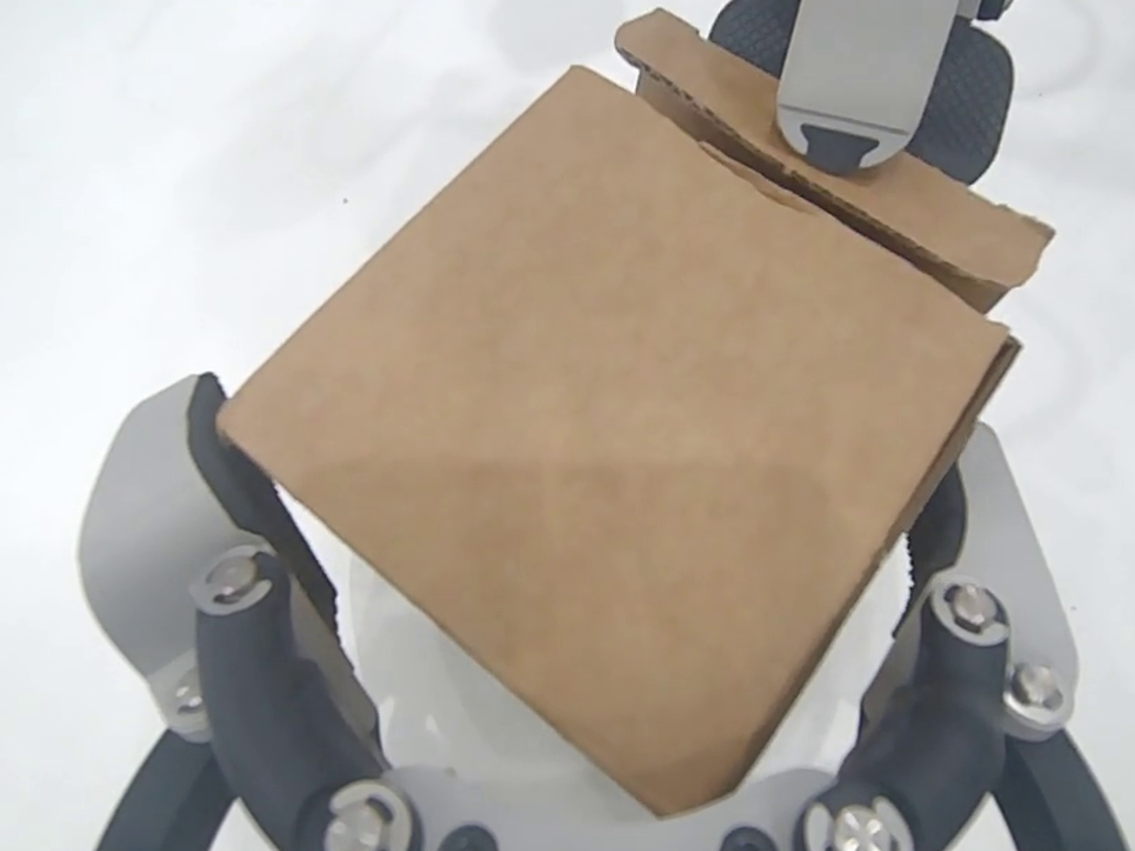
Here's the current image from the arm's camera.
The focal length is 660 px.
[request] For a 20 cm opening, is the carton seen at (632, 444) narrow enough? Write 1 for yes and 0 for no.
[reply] 1
